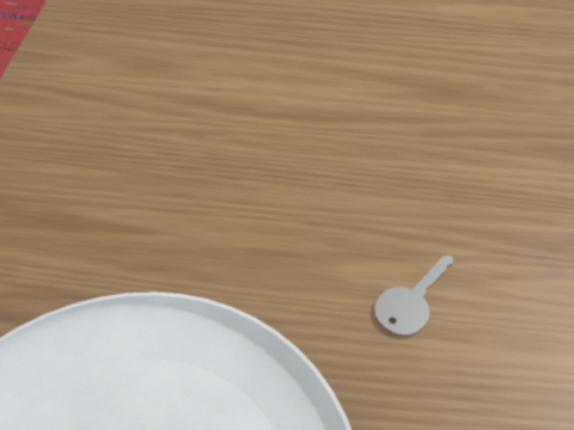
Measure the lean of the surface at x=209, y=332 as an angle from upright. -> around 69°
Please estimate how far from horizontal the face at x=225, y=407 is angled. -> around 0°
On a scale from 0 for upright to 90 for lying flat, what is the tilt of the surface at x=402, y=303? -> around 90°
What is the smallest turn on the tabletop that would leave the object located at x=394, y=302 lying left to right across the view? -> around 39°
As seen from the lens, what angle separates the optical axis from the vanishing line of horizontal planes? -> around 51°
